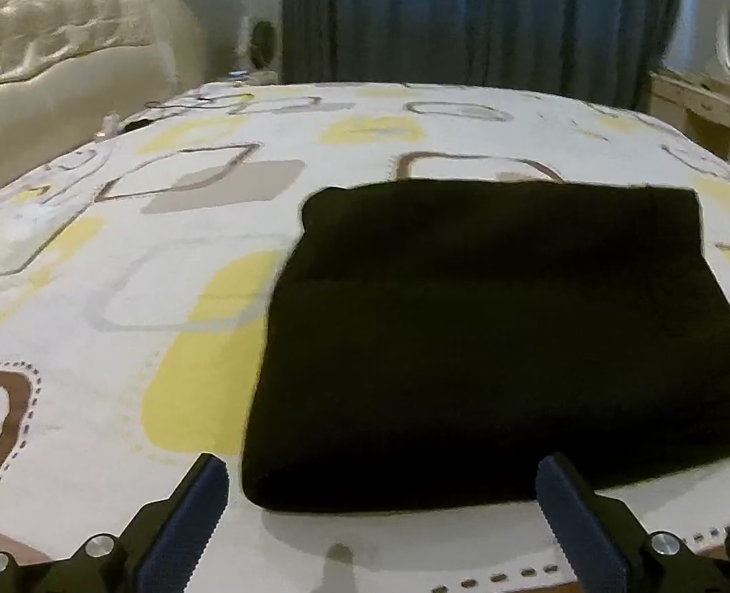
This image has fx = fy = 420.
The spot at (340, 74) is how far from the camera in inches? 107.9 inches
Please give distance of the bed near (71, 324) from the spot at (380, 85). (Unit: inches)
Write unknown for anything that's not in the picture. 53.6 inches
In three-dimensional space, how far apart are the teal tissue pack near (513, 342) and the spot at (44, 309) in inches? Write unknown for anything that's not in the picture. unknown
